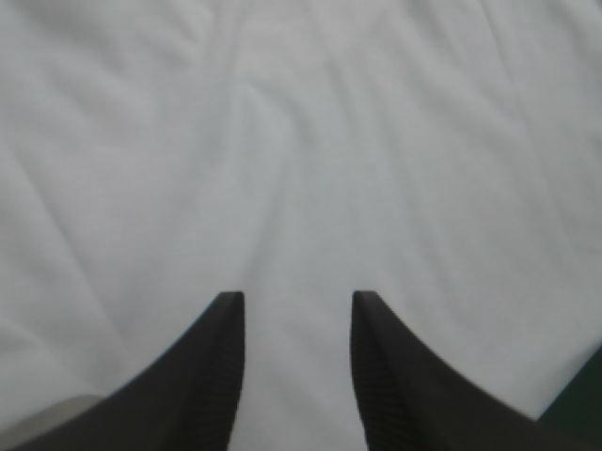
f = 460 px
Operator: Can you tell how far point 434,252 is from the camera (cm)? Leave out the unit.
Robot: 24.0
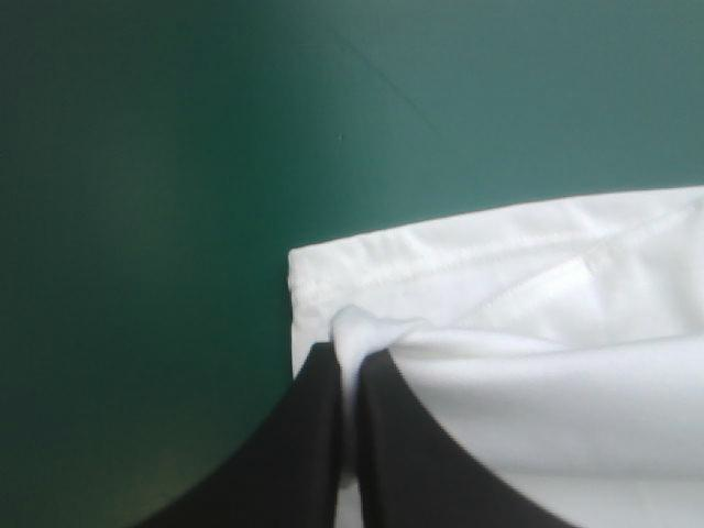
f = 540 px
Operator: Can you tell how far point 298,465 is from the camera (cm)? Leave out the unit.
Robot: 7.1
